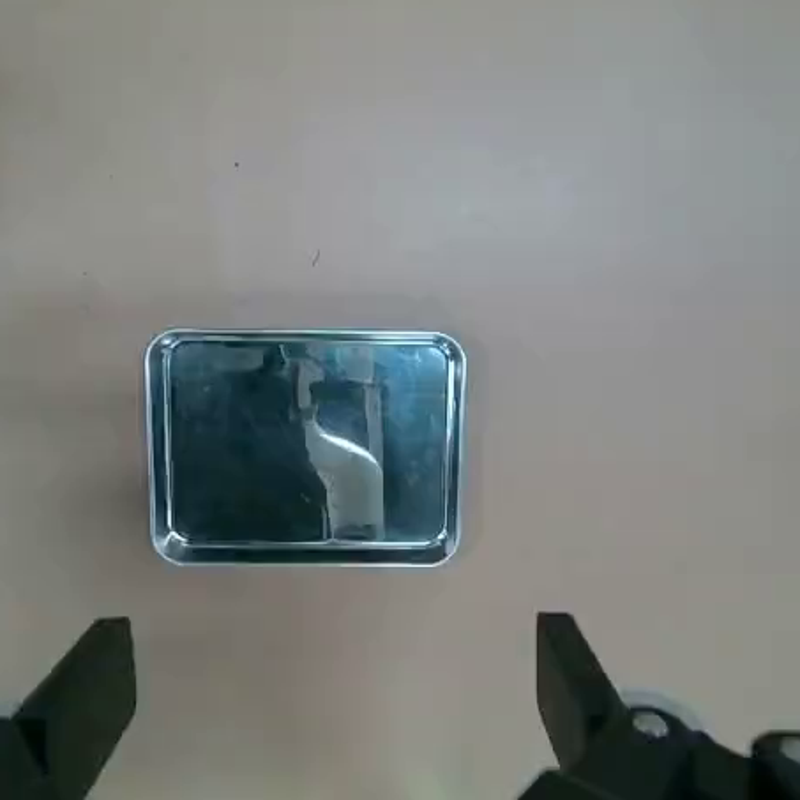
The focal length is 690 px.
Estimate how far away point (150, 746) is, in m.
0.630
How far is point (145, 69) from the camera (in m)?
0.543
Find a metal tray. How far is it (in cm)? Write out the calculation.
Position in the image: (308, 447)
Edge pixels: (149, 447), (461, 447)
Size in the image = 461 - 149 = 312 px
True size ~ 26.8 cm
Depth = focal length * true size / size in the image = 690 * 26.8 / 312 = 59.3 cm
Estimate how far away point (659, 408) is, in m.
0.592
